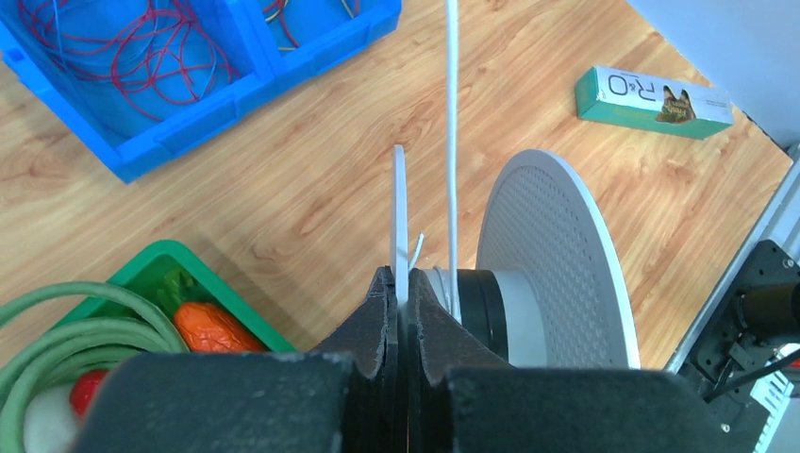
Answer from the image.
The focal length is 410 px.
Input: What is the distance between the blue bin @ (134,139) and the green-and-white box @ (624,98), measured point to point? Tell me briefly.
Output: Roughly 19 in.
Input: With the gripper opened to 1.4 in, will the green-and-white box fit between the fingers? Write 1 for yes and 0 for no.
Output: 0
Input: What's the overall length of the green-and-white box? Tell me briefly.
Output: It comes to about 8 in.
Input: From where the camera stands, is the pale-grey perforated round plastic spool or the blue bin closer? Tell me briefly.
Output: The closer one is the pale-grey perforated round plastic spool.
